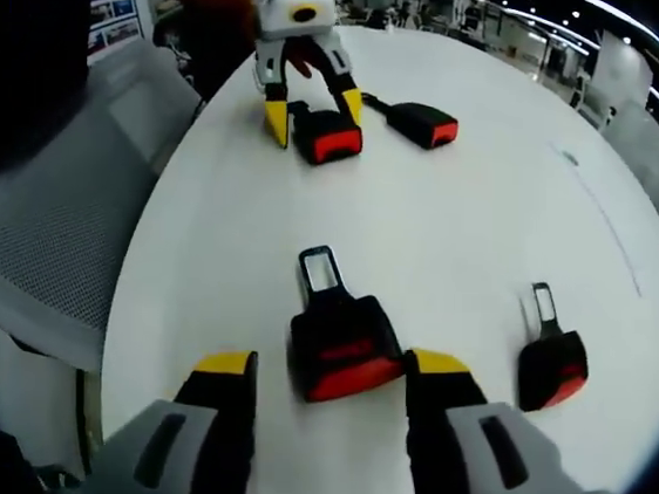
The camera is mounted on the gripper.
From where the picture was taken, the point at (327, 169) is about 0.210 meters away.
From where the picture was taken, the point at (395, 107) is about 0.239 meters away.
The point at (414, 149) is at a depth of 0.225 meters.
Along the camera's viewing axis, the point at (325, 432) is 0.101 meters out.
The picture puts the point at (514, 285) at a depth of 0.139 meters.
